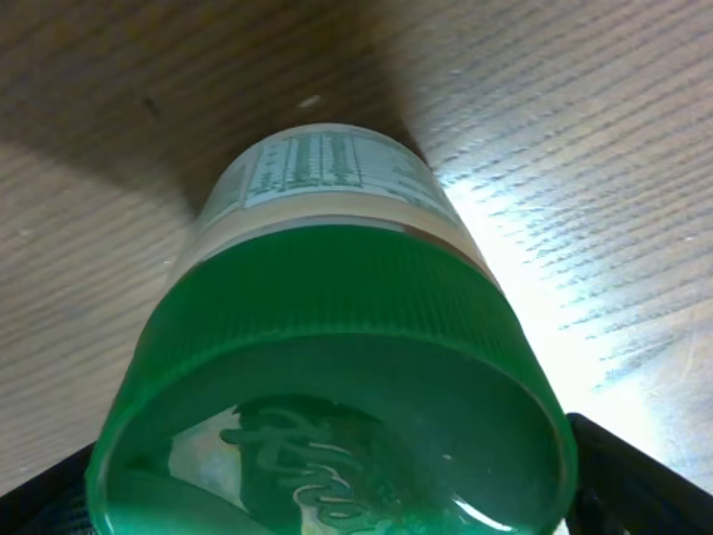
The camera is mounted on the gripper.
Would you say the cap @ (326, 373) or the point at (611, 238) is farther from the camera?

It's the point at (611, 238).

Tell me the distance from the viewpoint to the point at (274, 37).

That's 4.3 in.

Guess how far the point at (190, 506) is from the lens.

2.7 in from the camera.

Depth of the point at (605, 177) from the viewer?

I'd say 5.2 in.

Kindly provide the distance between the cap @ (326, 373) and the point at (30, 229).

The distance is about 4.4 in.

